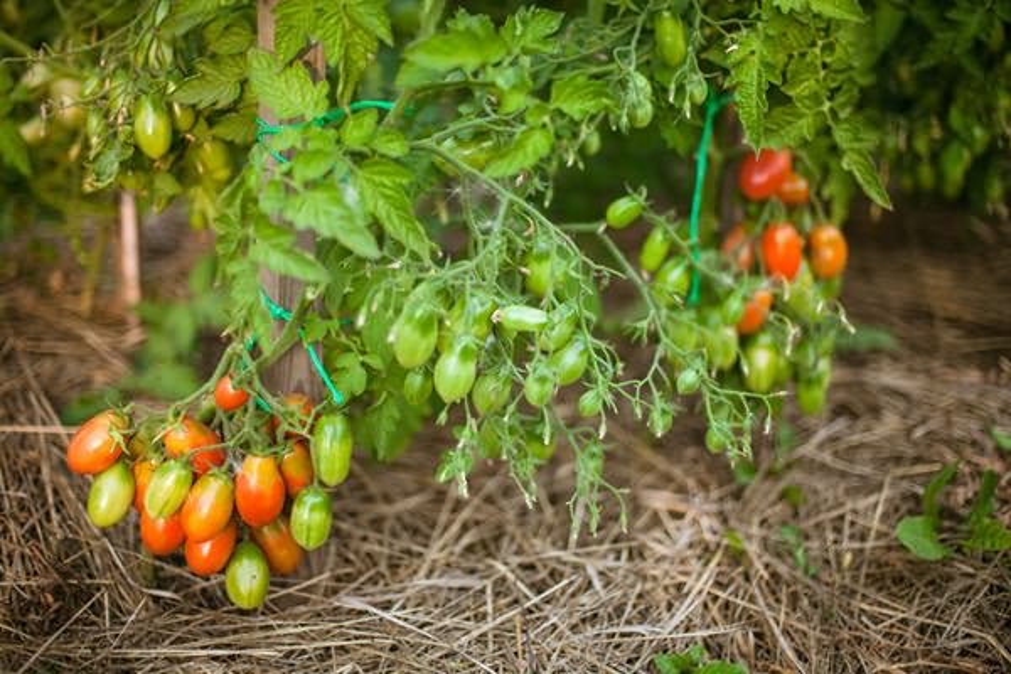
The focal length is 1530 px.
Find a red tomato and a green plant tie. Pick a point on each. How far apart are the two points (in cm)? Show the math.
Red tomato: pixel (260, 491), depth ≈ 112.3 cm
Green plant tie: pixel (698, 191), depth ≈ 133.1 cm
Difference across the image ≈ 42.3 cm
Depth difference = 133.1 - 112.3 = 20.8 cm
Distance = √(difference across the image² + depth difference²) = √(42.3² + 20.8²) = 47.1 cm
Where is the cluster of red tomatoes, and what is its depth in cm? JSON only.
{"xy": [219, 484], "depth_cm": 111.9}
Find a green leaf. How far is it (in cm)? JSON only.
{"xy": [459, 48], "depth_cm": 101.5}
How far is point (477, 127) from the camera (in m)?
1.149
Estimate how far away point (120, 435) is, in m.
1.124
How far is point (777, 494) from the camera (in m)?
1.423
